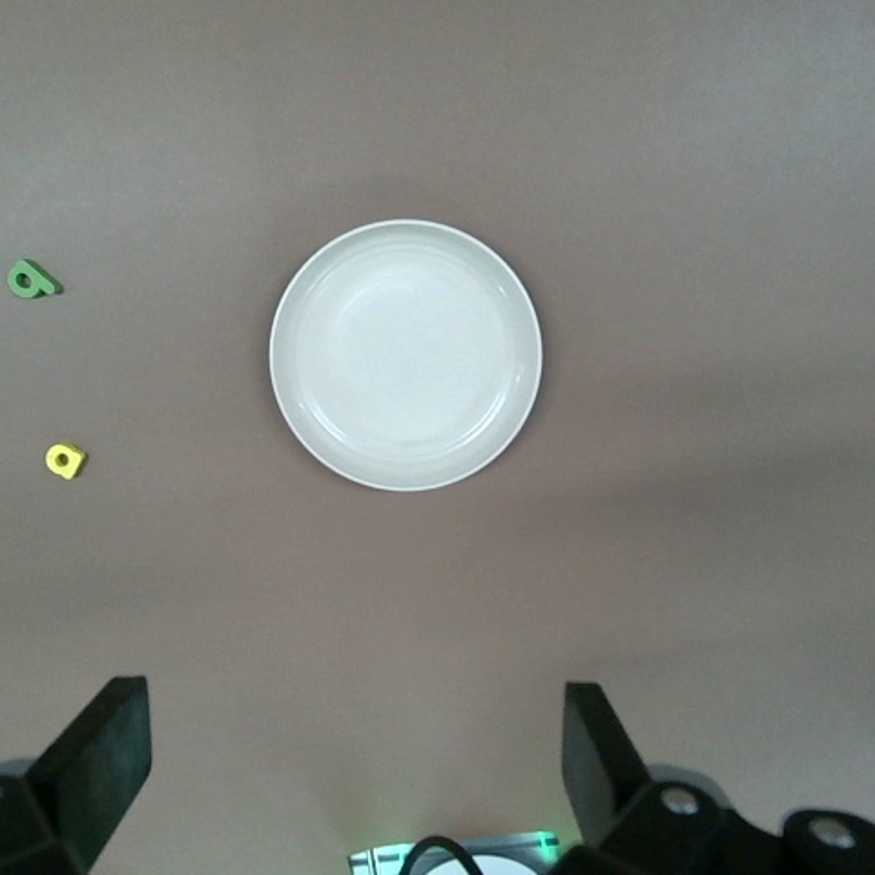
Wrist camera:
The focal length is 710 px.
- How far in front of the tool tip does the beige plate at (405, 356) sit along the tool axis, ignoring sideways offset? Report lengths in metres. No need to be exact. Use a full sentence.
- To be level with the beige plate, the gripper must still advance 0.38 m.
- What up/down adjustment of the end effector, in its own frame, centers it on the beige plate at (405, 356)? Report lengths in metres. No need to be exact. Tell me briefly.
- Shift 0.08 m up.
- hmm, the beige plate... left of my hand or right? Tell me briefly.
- Measured against the claw, the beige plate lies right.
